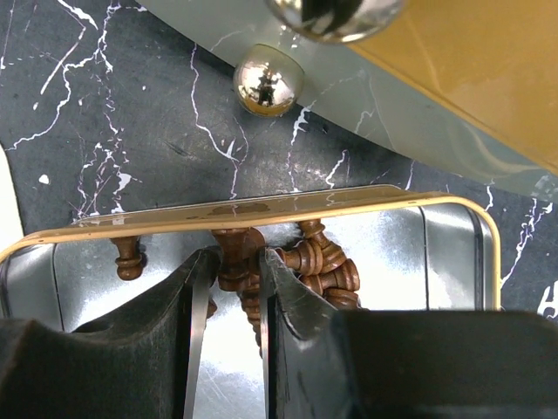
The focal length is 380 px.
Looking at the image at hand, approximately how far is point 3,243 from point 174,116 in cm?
10.0

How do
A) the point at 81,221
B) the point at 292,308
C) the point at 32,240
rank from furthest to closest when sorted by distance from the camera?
the point at 81,221, the point at 32,240, the point at 292,308

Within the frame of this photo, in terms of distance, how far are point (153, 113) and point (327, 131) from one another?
0.274 feet

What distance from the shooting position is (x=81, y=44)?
0.543ft

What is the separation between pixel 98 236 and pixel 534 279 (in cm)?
22.0

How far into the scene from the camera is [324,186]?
190 millimetres

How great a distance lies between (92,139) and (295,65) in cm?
10.8

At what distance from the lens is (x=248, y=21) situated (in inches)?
3.91

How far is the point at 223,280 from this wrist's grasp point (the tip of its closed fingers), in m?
0.015

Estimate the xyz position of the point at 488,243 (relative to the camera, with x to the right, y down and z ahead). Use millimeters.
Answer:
(96, 16, 180)

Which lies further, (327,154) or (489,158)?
(327,154)

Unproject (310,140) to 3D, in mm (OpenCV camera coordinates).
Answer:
(15, -33, 186)

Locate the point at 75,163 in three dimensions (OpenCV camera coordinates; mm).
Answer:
(-95, -21, 170)

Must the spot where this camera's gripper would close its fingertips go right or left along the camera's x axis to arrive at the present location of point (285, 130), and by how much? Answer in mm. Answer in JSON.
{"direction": "right", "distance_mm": 22}

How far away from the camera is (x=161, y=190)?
0.177 metres

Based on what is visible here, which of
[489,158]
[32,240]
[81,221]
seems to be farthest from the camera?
[81,221]

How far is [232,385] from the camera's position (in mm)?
189

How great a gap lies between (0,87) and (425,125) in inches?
7.01

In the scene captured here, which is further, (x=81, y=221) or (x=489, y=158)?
(x=81, y=221)

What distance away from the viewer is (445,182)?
199 millimetres

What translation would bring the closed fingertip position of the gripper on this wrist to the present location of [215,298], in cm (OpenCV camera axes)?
(-1.2, 2.5, 3.5)

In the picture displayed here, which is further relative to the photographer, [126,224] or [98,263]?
[98,263]

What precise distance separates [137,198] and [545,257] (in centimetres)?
21.5

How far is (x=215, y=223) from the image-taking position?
0.142 m

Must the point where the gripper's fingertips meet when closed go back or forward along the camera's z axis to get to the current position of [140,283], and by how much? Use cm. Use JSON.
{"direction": "forward", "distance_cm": 2.9}

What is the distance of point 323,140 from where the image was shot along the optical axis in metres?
0.187

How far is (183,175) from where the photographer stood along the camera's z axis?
17.8 centimetres
